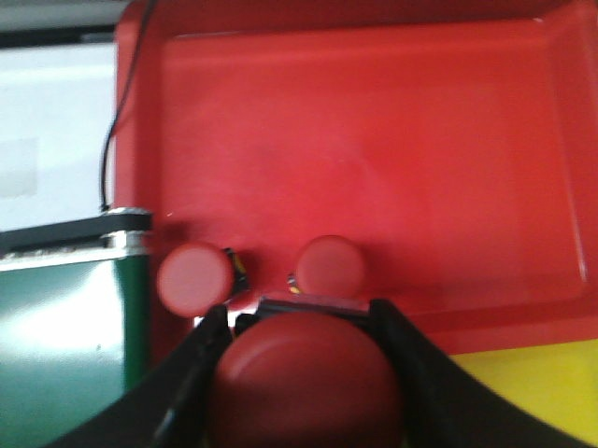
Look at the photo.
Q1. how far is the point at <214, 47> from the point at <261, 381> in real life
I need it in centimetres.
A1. 30.8 centimetres

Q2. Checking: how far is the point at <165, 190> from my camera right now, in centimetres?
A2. 32.0 centimetres

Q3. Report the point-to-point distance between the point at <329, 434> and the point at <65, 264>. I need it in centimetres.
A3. 20.6 centimetres

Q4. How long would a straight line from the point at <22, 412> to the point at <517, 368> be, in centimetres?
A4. 28.9 centimetres

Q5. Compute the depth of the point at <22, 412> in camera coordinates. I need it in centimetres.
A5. 23.2 centimetres

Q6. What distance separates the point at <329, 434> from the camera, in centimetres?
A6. 8.3 centimetres

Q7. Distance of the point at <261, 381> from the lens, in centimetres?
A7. 8.5 centimetres

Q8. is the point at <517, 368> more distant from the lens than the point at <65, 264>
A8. yes

